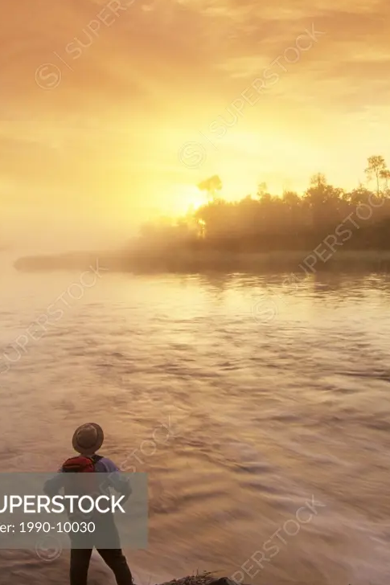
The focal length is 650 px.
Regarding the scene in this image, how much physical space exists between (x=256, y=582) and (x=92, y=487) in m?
2.41

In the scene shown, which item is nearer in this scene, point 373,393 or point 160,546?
point 160,546

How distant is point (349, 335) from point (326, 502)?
23.5 metres

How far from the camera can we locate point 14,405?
2340cm

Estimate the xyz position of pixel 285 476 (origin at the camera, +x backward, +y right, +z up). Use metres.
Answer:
(-15.09, 2.05, -4.19)

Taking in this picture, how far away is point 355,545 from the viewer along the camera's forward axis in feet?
37.3

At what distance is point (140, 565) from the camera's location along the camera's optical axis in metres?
10.7

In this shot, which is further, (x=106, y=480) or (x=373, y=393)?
(x=373, y=393)

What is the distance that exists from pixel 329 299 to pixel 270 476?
139 ft

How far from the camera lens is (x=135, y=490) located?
46.1ft

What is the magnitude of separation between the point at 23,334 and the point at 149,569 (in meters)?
33.1

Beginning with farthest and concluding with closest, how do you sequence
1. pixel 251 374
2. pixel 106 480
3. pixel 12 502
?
1. pixel 251 374
2. pixel 12 502
3. pixel 106 480

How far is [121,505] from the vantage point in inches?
531

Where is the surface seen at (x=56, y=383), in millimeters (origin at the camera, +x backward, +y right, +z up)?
(-27167, -5763, -3802)

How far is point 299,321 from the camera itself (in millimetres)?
43232

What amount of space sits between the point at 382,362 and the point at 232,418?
34.1 ft

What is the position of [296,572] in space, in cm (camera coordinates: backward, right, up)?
(-1045, 158, -438)

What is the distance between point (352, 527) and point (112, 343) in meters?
26.7

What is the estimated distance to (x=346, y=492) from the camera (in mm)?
13914

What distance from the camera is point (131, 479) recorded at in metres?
15.0

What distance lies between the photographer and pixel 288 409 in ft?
70.4

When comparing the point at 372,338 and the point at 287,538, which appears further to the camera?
the point at 372,338

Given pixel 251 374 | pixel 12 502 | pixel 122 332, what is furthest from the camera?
pixel 122 332
